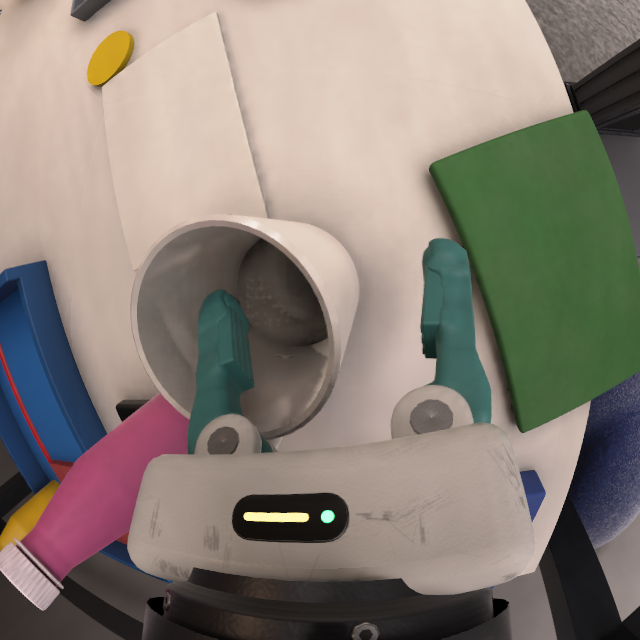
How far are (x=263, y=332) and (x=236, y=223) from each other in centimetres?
10.7

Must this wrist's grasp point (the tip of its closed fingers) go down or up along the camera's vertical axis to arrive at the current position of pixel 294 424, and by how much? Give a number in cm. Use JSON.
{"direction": "down", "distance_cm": 4.8}

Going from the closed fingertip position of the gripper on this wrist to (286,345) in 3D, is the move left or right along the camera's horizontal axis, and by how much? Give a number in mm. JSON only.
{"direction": "left", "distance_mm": 23}

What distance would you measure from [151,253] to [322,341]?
10.8 centimetres

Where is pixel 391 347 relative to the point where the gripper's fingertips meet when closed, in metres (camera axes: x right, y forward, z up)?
(0.037, 0.055, -0.029)

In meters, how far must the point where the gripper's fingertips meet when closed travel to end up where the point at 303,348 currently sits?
0.065

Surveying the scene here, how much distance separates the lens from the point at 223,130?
156 mm

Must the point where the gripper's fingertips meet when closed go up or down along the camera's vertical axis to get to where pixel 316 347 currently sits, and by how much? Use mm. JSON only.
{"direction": "down", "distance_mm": 29}

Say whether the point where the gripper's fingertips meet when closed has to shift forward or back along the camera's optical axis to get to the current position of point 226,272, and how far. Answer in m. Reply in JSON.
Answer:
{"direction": "forward", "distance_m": 0.040}

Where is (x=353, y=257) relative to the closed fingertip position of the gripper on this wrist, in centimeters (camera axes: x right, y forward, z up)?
(1.5, 4.5, 2.0)

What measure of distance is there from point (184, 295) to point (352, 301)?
7.3 cm

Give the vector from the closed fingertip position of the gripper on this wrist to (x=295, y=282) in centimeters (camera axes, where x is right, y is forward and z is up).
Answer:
(-1.7, 5.0, 0.7)

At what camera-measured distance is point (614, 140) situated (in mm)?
429

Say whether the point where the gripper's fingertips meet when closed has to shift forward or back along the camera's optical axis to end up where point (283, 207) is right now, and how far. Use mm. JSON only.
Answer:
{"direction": "forward", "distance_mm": 45}

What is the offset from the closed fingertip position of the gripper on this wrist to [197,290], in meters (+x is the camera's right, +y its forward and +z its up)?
(-0.060, 0.017, 0.000)

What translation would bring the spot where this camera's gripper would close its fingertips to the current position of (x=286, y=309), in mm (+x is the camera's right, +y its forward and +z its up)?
(-22, 55, -8)

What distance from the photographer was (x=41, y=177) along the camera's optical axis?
7.81 inches

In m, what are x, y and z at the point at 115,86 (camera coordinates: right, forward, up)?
(-0.155, 0.158, 0.177)

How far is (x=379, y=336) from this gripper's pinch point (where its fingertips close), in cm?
6.7

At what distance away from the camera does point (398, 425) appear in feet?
0.209
